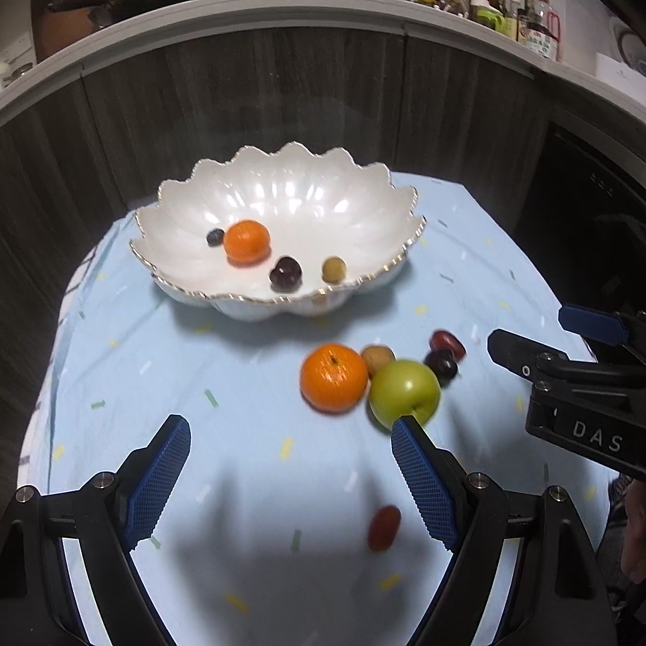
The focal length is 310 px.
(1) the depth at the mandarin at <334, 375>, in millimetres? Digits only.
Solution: 192
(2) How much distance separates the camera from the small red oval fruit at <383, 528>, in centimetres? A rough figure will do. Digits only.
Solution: 15
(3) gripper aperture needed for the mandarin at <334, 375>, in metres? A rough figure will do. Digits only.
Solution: 0.04
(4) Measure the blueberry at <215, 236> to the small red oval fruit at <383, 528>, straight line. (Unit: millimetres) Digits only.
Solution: 308
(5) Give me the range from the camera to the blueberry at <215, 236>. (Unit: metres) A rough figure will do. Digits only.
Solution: 0.31
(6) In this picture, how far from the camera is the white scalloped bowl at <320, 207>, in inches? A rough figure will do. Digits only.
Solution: 14
